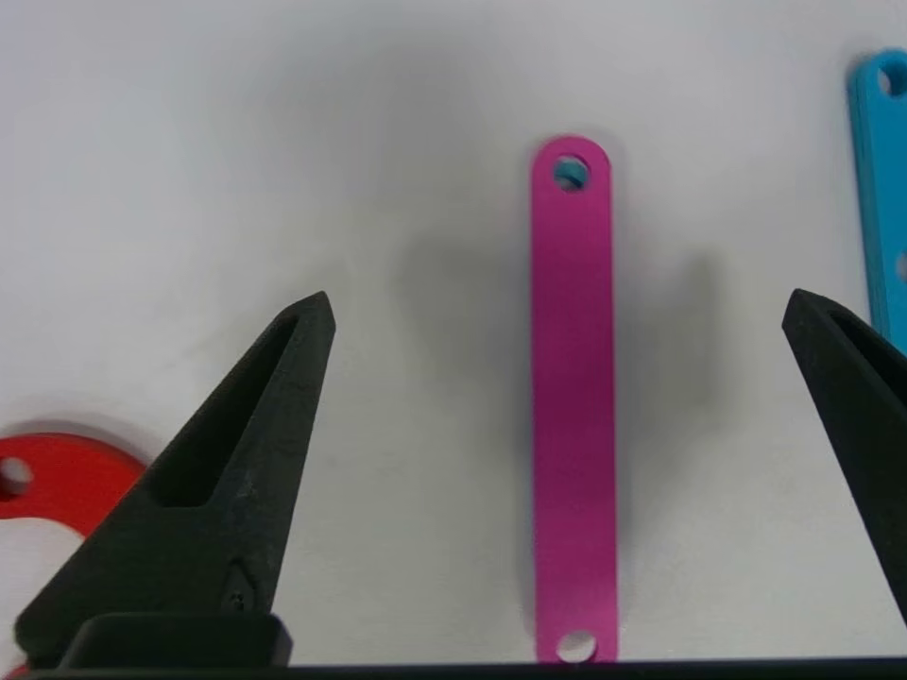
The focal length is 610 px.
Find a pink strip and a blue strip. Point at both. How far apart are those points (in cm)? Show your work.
Pink strip: pixel (572, 213), depth ≈ 14.9 cm
Blue strip: pixel (890, 135), depth ≈ 16.3 cm
Difference across the image ≈ 9.1 cm
Depth difference = 16.3 - 14.9 = 1.4 cm
Total distance = √(difference across the image² + depth difference²) = √(9.1² + 1.4²) = 9.2 cm
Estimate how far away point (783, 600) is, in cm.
16.2
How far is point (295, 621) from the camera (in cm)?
14.8
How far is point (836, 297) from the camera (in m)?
0.168
